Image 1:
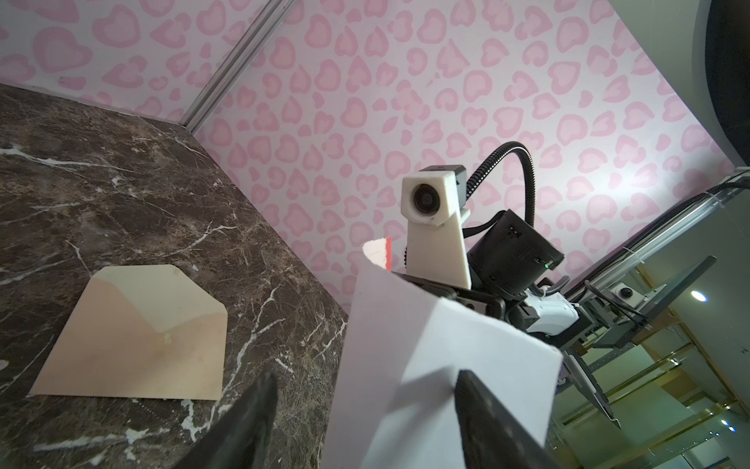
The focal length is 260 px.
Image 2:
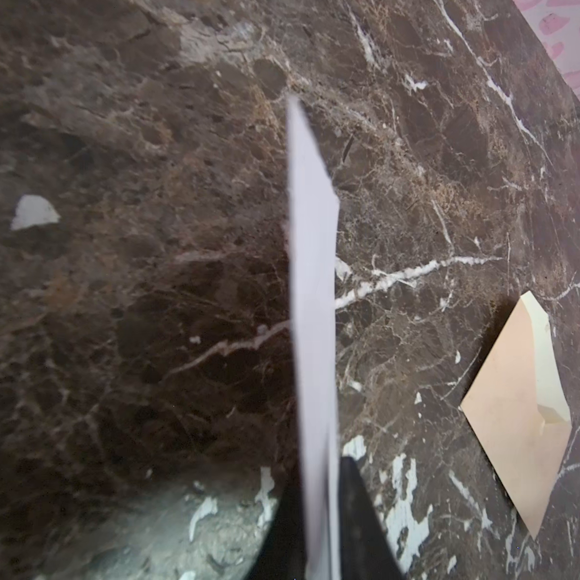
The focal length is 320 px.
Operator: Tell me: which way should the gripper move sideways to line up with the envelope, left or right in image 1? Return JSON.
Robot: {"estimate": "left"}
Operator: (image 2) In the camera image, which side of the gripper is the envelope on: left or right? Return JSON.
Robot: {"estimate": "right"}
